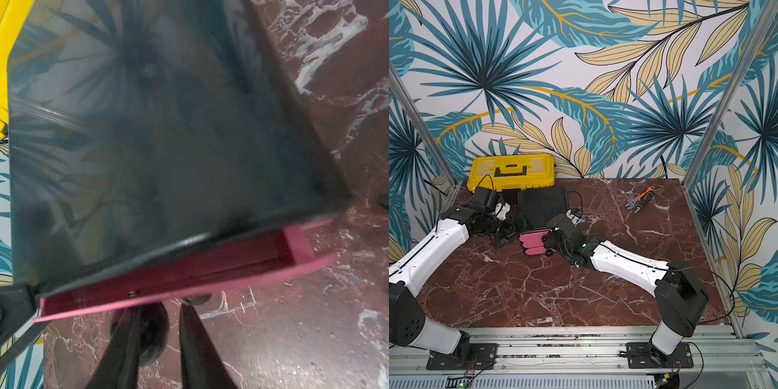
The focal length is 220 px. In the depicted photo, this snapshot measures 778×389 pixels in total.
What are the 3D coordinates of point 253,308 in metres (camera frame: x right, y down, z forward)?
(0.056, 0.106, 0.234)

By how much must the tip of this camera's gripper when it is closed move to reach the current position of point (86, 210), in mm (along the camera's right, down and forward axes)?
(-35, -42, 0)

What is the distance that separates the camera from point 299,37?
234 millimetres

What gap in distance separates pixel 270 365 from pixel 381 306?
10.5 cm

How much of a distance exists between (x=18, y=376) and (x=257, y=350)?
0.58 metres

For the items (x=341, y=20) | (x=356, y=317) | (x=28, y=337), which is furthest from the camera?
(x=341, y=20)

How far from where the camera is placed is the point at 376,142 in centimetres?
20.0

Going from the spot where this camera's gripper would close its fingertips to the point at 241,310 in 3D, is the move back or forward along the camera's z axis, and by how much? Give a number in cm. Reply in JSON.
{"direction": "forward", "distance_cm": 14.5}

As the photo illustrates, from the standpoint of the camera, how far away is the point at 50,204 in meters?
0.11

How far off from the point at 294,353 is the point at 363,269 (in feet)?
0.30

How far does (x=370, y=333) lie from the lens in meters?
0.19

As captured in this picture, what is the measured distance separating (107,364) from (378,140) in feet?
0.77

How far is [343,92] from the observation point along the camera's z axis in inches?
8.39

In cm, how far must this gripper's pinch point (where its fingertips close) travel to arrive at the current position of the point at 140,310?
0.9

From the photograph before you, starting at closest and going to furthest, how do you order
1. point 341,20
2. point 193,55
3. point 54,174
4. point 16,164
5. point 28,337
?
point 193,55
point 54,174
point 16,164
point 28,337
point 341,20

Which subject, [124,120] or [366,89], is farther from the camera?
[366,89]

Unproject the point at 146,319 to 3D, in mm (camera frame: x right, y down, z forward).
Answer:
(-22, 52, 96)

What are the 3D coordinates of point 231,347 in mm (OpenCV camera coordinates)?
(36, 150, 241)

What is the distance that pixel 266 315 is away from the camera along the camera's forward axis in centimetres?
22.8

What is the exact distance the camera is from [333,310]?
20.4 cm

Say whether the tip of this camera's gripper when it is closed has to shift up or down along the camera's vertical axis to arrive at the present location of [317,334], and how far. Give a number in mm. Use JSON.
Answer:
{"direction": "down", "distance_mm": 62}

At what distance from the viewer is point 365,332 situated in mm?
194

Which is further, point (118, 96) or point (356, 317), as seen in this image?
point (356, 317)

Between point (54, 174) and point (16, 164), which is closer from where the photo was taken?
point (54, 174)

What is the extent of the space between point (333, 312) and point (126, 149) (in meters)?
0.21

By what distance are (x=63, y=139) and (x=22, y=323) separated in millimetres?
89

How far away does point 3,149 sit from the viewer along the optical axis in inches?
19.90
